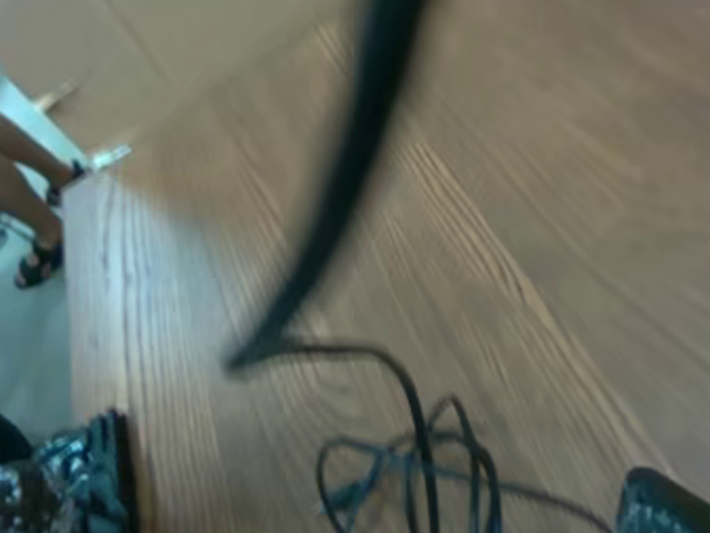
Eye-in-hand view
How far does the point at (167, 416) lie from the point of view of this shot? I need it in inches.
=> It's 23.9 inches away.
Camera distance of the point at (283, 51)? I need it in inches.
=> Estimated at 34.3 inches.
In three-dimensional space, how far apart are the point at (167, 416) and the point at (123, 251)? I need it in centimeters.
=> Best guess: 24.5 centimeters.
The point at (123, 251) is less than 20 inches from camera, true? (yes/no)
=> no
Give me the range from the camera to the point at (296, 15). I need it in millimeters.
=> Roughly 863 millimeters.
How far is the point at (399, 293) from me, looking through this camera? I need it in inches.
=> Looks like 22.7 inches.
